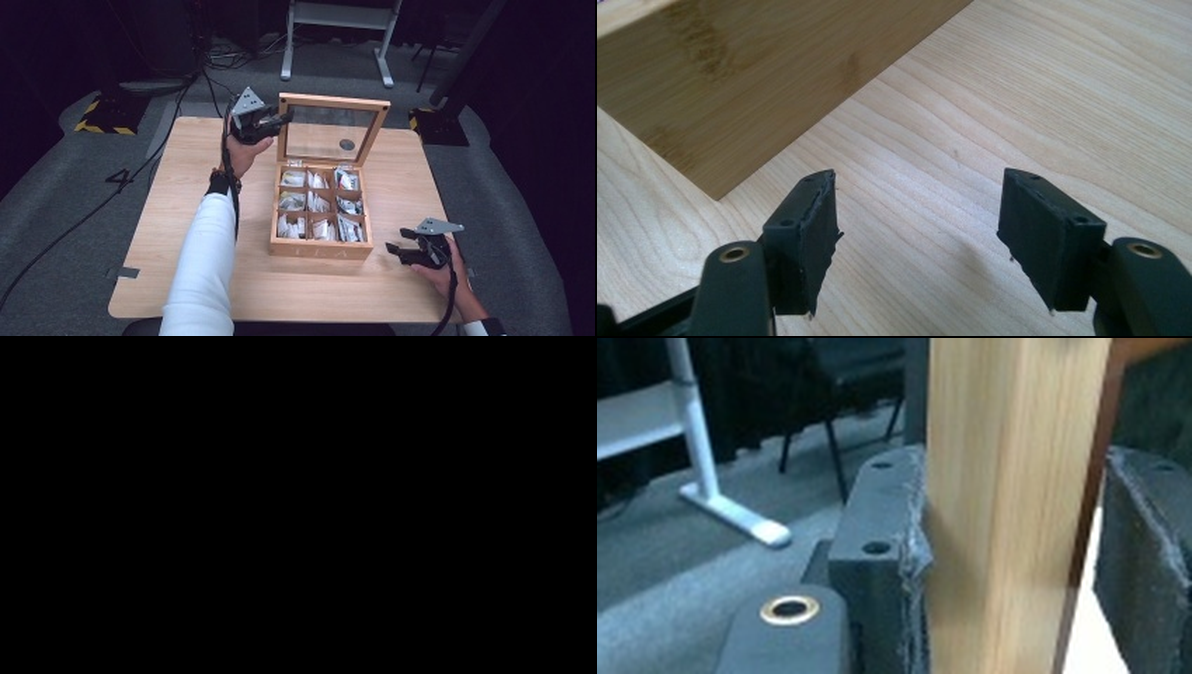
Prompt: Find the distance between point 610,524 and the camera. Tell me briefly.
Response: Depth: 2.05 m.

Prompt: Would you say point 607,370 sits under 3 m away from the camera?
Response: Yes.

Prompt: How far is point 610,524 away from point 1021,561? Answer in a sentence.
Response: They're about 2.13 m apart.

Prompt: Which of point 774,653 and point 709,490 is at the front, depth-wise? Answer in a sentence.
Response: Point 774,653 sits closer.

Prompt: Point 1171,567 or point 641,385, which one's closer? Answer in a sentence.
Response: Point 1171,567 is closer.

